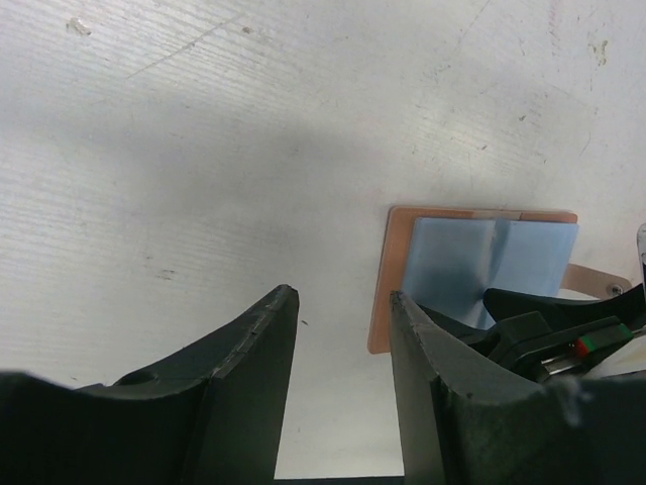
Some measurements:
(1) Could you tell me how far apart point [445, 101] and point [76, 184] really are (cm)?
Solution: 20.4 centimeters
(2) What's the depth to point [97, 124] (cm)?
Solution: 21.0 centimeters
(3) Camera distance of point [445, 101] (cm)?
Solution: 25.9 centimeters
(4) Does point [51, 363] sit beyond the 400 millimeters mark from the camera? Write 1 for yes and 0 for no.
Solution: 0
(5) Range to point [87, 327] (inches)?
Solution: 9.3 inches
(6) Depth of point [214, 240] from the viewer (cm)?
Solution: 24.3 centimeters
